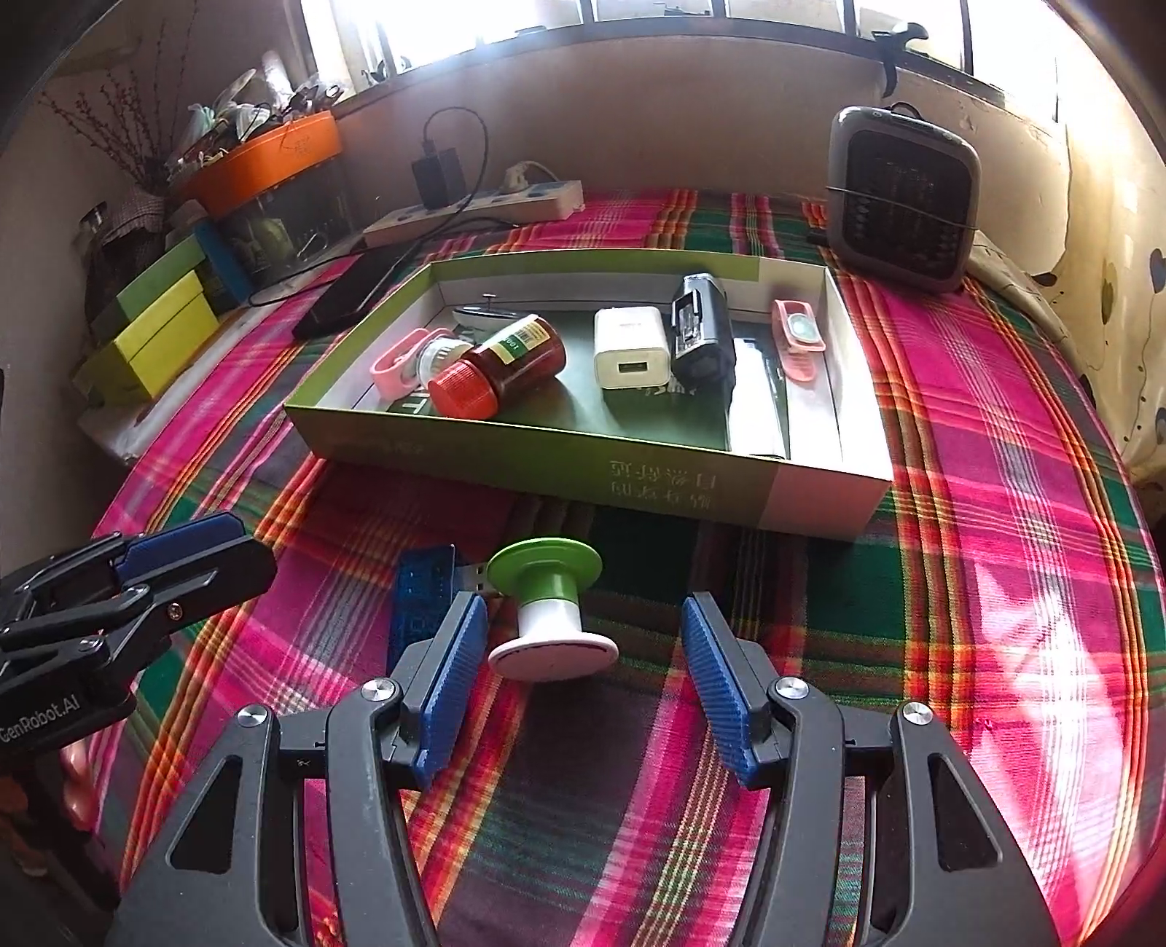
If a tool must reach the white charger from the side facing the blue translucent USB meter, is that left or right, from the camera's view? left
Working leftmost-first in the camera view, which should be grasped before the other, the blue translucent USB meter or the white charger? the blue translucent USB meter
